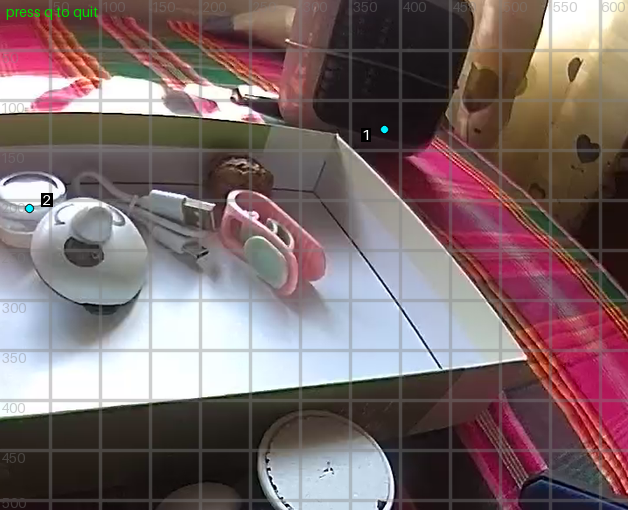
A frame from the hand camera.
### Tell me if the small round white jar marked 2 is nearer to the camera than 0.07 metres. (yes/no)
No.

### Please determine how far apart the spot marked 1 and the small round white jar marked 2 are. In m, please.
Around 0.244 metres.

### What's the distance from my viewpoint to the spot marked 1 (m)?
Around 0.352 metres.

